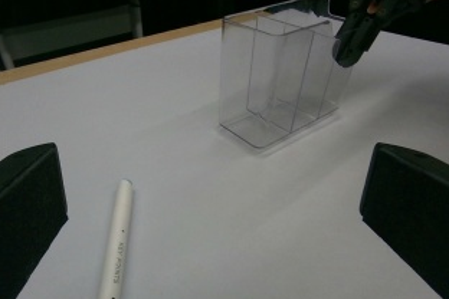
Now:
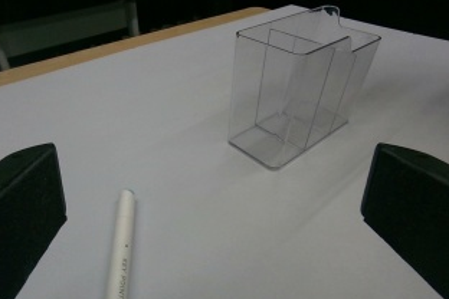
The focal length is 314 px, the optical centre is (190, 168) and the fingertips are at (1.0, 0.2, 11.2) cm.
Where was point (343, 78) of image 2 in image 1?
[327, 64]
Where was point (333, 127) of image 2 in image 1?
[321, 112]
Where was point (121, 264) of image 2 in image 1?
[117, 248]
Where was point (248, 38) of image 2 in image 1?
[237, 24]
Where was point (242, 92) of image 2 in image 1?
[231, 76]
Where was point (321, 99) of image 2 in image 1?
[304, 82]
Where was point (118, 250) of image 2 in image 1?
[115, 236]
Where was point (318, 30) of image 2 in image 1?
[309, 19]
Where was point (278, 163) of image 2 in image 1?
[266, 144]
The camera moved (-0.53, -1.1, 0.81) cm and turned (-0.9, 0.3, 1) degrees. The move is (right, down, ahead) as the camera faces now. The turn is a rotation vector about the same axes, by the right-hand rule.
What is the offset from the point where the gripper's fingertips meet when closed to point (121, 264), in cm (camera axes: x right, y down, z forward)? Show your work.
Same point in image 1: (117, 248)
Lens distortion: small
Without the rotation = (117, 248) rotated by (0.9, -0.3, -1) degrees = (117, 244)
Parallax in y = 244 - 264 = -20 px
Pixels from centre = 244 - 168 = 76 px
Depth = (focal length · move down - pixels from centre · move ahead) / parallax = (314 · (-1.1) - 76 · 0.81) / (-20) = (-345.4 - 61.56) / (-20) = -406.96 / (-20) = 20.3 cm
Right of the camera = (x - centre x) · depth / focal length = (121 - 190) · 20.3 / 314 = -4.5 cm
Down from the camera = (y - centre y) · depth / focal length = (264 - 168) · 20.3 / 314 = 6.2 cm
Offset = (right, down, depth) - fingertips = (-4.5, 6.2, 20.3) - (1.0, 0.2, 11.2) = (-5.5, 6.0, 9.1) cm
If I closed now, would that point be between the fingertips? no
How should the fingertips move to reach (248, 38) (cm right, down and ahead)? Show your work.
Same point in image 1: (237, 24)
Lens distortion: too large to triangulate
Depth ≈ 22.9 cm
Right of the camera = (x - centre x) · depth / focal length = (248 - 190) · 22.9 / 314 = 4.2 cm
Down from the camera = (y - centre y) · depth / focal length = (38 - 168) · 22.9 / 314 = -9.5 cm
Offset = (right, down, depth) - fingertips = (4.2, -9.5, 22.9) - (1.0, 0.2, 11.2) = (3.2, -9.7, 11.7) cm
If I closed now, would that point be between the fingertips? no
